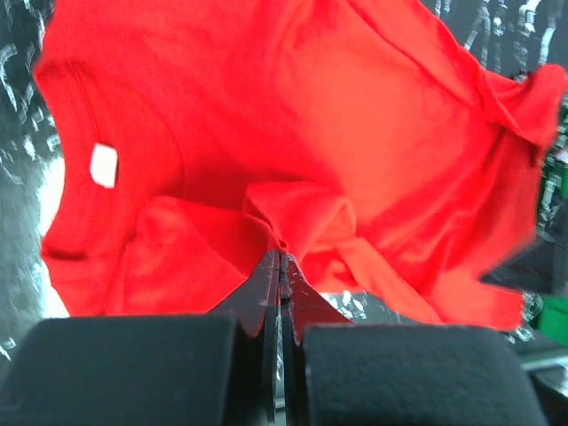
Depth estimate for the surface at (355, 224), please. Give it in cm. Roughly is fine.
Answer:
Approximately 35 cm.
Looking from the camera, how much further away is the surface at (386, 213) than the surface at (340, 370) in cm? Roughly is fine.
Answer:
Close to 35 cm.
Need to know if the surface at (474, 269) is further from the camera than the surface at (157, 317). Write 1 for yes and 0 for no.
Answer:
1
